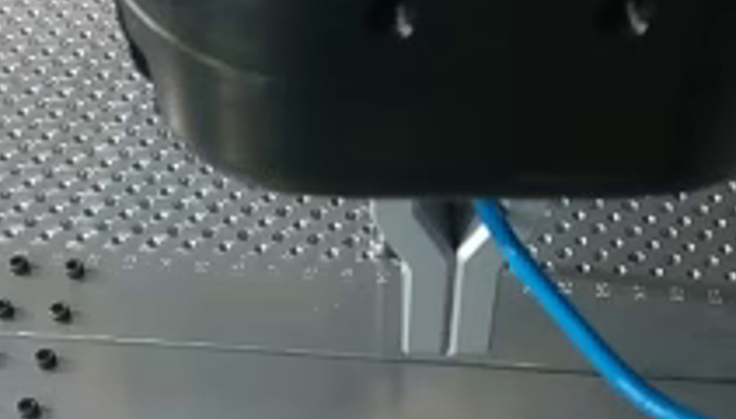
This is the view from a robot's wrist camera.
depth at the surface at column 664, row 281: 22.8 inches
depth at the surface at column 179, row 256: 23.1 inches
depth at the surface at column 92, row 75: 27.2 inches
